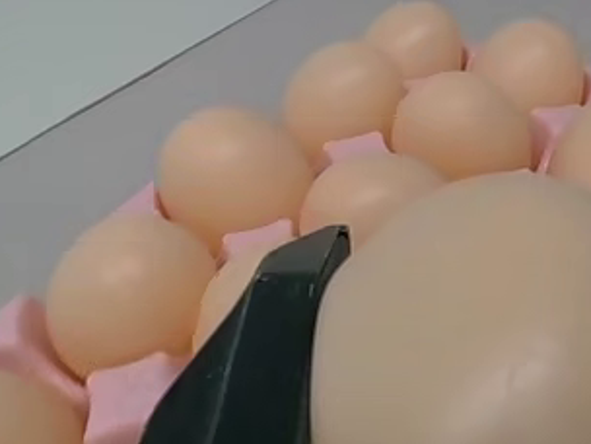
- the pink carton near x=4, y=328 camera depth (cm): 17.7
- real distance the point at x=329, y=88 to the pink carton near x=4, y=328 (cm): 11.3
- point-to-point distance the point at x=115, y=221–the point at x=481, y=213 (cm): 12.8
- the point at x=115, y=221 depth value (cm): 18.5
- the point at x=329, y=88 camera distance (cm): 23.5
- viewer distance to the point at x=347, y=289 (cm): 7.3
